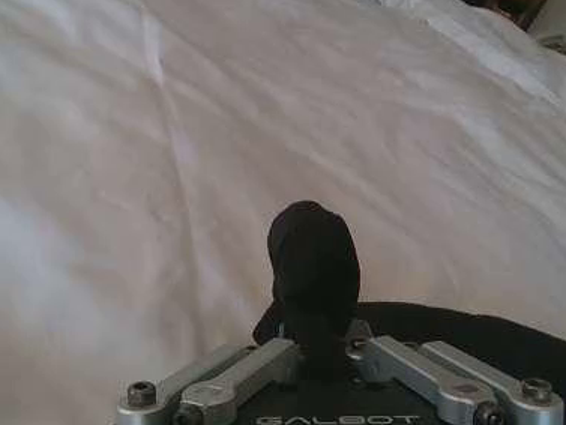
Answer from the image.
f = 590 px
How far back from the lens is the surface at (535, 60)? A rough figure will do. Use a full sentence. The distance between the camera and the surface at (535, 60) comes out to 1.29 m.
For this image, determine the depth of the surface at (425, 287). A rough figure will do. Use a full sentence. The scene depth at the surface at (425, 287) is 0.36 m.
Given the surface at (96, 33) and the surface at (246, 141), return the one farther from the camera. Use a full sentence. Given the surface at (96, 33) and the surface at (246, 141), the farther one from the lens is the surface at (96, 33).
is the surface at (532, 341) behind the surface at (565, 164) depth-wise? Nope.
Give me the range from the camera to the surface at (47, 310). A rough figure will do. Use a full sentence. As far as I can tell, the surface at (47, 310) is 0.22 m from the camera.
